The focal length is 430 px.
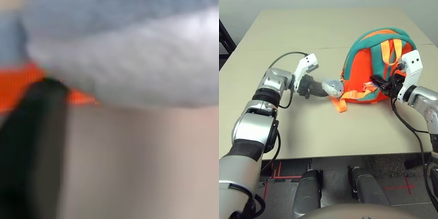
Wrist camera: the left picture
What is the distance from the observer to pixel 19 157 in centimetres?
9.0

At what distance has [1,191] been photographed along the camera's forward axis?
0.082 metres

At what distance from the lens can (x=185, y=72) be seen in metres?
0.085

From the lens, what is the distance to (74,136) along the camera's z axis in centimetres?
19.4

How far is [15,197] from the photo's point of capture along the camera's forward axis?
3.26 inches

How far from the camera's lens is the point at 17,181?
0.277 feet

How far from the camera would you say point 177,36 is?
0.273 feet

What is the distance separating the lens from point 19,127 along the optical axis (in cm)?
9.8
